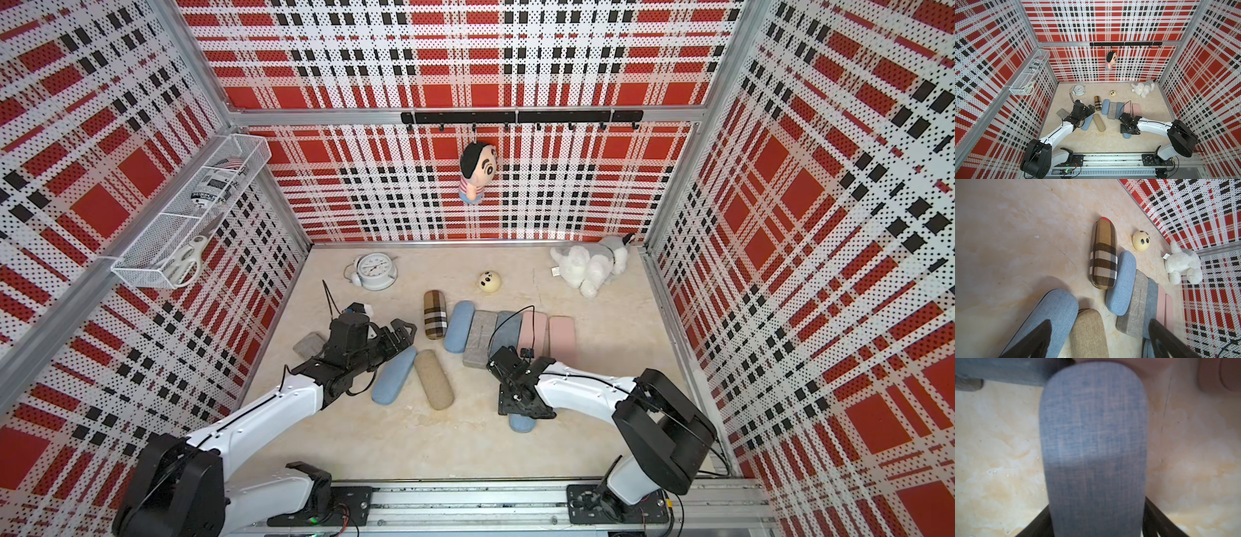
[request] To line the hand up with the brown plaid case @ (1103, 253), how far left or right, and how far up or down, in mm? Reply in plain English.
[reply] 9 millimetres to the right and 18 millimetres up to line up with the brown plaid case @ (1103, 253).
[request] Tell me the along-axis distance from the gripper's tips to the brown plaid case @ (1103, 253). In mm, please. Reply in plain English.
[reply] That'd be 135 millimetres.
